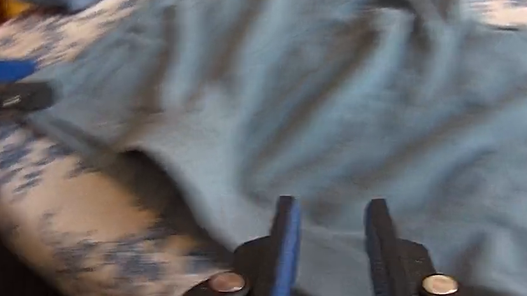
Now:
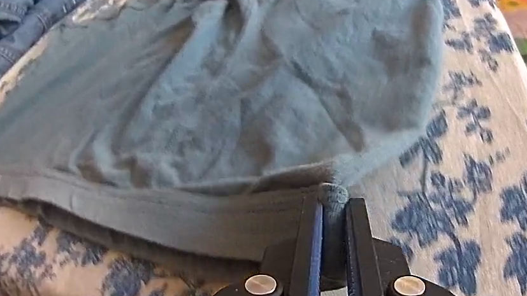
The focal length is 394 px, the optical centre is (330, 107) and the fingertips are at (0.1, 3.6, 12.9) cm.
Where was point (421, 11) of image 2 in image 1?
out of view
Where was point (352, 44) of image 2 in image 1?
out of view
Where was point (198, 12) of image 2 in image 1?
[381, 18]
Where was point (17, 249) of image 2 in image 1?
[120, 246]
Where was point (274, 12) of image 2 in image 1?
[463, 49]
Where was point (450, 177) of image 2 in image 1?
out of view
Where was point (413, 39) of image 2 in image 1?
out of view
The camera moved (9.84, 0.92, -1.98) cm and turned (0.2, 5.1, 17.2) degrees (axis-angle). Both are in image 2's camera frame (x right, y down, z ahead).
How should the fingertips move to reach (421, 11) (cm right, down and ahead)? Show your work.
Match in image 1: out of view, so can't triangulate
Depth ~ 25.4 cm
Right of the camera ~ 6.1 cm
Down from the camera ~ -6.4 cm
From the fingertips = (right, down, depth) - fingertips = (6.1, -6.4, 25.4) - (0.1, 3.6, 12.9) = (6.0, -10.0, 12.5) cm
Would closing now pinch that exact spot? no
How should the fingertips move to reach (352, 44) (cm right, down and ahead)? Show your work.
Match in image 1: out of view, so can't triangulate
Depth ~ 24.2 cm
Right of the camera = (x - centre x) * depth / focal length = (352 - 330) * 24.2 / 394 = 1.4 cm
Down from the camera = (y - centre y) * depth / focal length = (44 - 107) * 24.2 / 394 = -3.9 cm
From the fingertips = (right, down, depth) - fingertips = (1.4, -3.9, 24.2) - (0.1, 3.6, 12.9) = (1.3, -7.5, 11.3) cm
Would closing now pinch that exact spot? no
